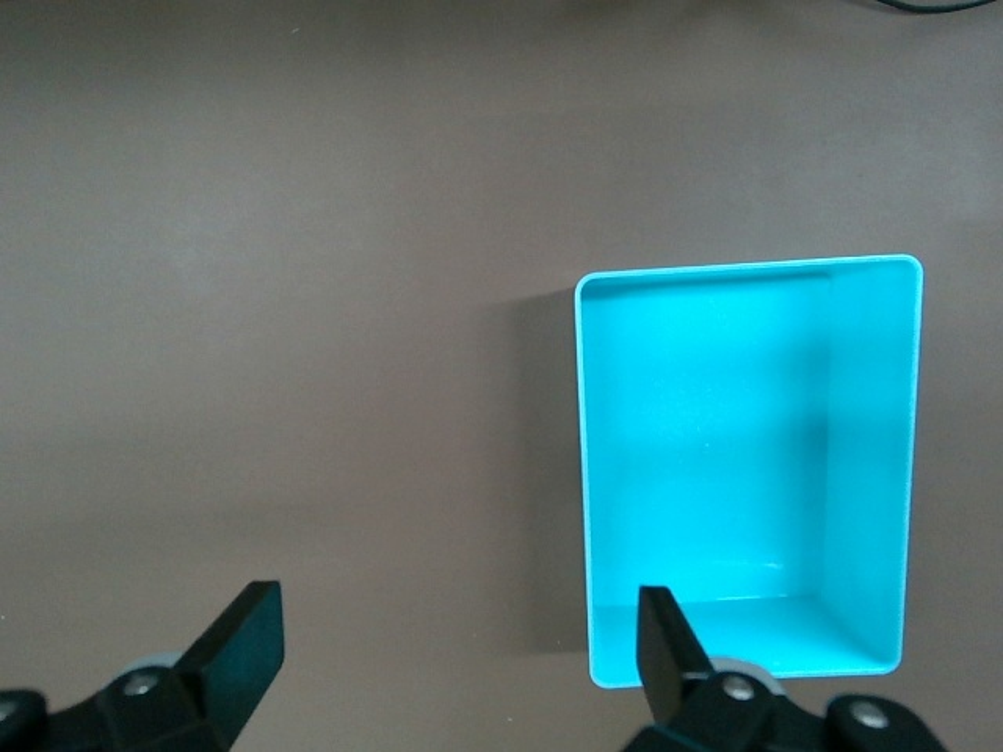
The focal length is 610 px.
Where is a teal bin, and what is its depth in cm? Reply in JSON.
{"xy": [746, 390], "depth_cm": 52.8}
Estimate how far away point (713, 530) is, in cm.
54.7
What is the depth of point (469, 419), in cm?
53.7
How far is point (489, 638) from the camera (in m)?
0.568
